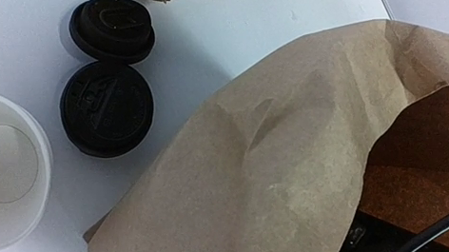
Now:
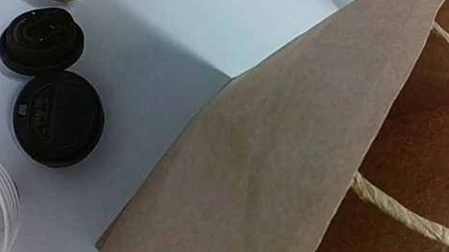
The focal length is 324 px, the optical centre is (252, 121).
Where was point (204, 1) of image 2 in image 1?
[269, 42]
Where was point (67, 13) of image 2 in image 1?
[146, 12]
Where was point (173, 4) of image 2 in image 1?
[242, 36]
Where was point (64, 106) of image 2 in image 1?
[118, 99]
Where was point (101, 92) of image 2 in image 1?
[153, 98]
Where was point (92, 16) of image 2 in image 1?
[165, 22]
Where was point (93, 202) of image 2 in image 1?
[113, 199]
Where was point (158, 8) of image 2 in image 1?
[227, 35]
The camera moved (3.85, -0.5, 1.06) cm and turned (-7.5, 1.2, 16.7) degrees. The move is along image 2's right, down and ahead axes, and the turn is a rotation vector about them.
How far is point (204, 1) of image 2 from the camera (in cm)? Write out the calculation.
Same point in image 1: (269, 42)
Lens distortion: too large to triangulate
Estimated depth ≈ 40.2 cm
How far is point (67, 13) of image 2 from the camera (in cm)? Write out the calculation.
Same point in image 1: (146, 12)
Lens distortion: too large to triangulate
Estimated depth ≈ 27.6 cm
